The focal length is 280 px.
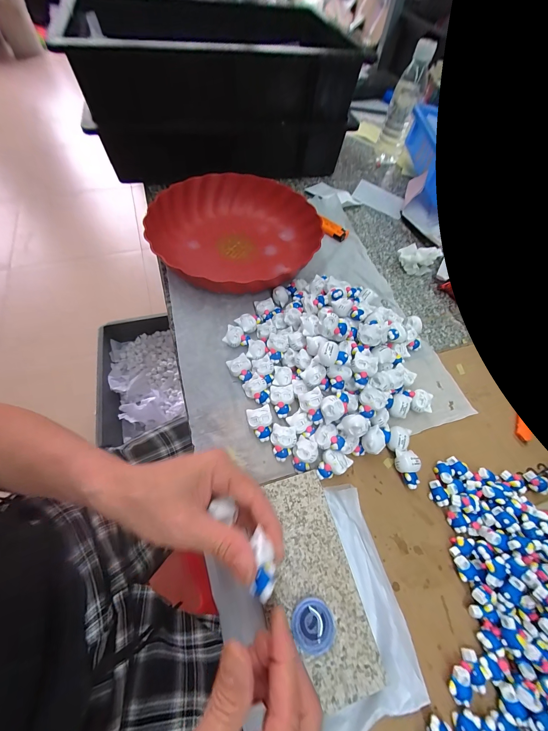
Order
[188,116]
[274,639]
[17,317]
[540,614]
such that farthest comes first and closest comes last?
[17,317], [188,116], [540,614], [274,639]

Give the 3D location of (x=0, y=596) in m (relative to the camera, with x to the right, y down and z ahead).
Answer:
(-0.265, 0.224, 0.268)

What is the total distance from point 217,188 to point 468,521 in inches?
21.95

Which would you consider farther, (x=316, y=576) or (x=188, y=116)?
(x=188, y=116)

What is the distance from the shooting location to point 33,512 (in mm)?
322

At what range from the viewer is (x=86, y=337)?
3.779ft

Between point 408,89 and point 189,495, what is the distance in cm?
77.0

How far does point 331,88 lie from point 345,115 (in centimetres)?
4.9

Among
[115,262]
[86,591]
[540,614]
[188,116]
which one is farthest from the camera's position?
[115,262]

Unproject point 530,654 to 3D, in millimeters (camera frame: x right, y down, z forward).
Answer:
(188, 211, 202)

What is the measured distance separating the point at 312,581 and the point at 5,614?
0.30 m

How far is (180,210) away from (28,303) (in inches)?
50.34

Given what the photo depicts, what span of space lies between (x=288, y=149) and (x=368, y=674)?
2.270 ft

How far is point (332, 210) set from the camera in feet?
1.64

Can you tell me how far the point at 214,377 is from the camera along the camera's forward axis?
32.3cm

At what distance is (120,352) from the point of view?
1044 millimetres

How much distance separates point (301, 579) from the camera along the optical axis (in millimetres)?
220

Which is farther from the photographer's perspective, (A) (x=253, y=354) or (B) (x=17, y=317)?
(B) (x=17, y=317)

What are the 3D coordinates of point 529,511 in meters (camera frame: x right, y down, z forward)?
(0.232, 0.133, 0.251)

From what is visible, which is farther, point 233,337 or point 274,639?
point 233,337

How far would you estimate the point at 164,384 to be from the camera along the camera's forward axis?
3.295 ft

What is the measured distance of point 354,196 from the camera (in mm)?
532

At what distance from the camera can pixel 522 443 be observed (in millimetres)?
307
